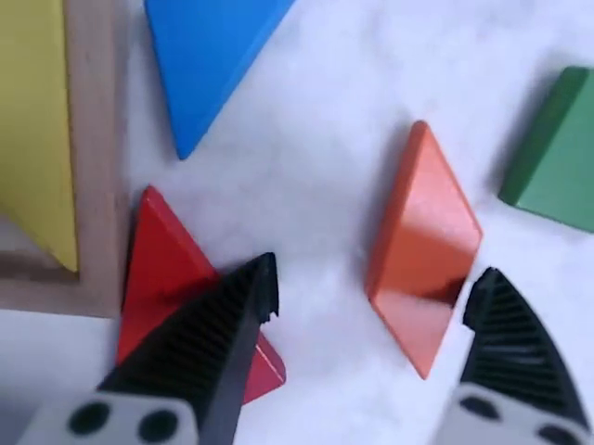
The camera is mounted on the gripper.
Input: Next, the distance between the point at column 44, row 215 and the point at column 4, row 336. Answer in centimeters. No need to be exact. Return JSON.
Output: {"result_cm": 5}
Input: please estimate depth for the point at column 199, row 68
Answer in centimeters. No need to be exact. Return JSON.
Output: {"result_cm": 9}
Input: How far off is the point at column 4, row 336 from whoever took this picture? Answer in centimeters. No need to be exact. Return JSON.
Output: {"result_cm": 12}
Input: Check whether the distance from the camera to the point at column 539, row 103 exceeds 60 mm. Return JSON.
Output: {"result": true}
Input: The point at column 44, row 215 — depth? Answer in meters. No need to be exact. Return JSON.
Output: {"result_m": 0.10}
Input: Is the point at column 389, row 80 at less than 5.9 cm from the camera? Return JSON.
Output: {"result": false}
